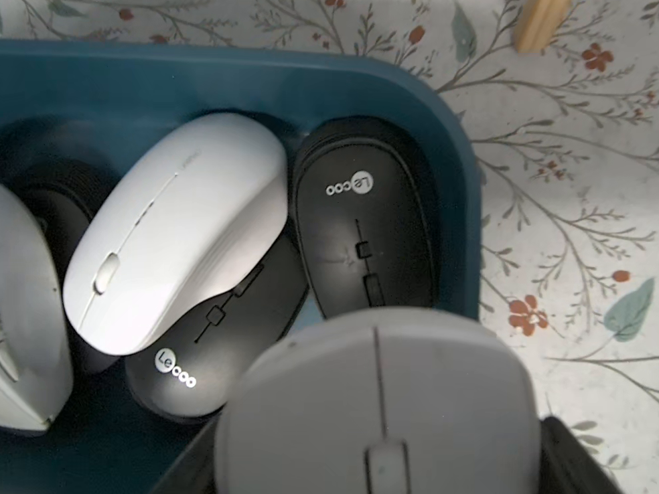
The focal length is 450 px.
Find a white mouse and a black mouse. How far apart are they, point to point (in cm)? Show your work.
White mouse: pixel (189, 221), depth ≈ 18.0 cm
Black mouse: pixel (185, 371), depth ≈ 19.4 cm
Offset in the image plane ≈ 6.2 cm
Depth offset = 19.4 - 18.0 = 1.4 cm
Distance = √(offset in the image plane² + depth offset²) = √(6.2² + 1.4²) = 6.4 cm
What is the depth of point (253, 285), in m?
0.203
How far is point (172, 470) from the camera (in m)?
0.075
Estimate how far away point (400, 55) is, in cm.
23.4
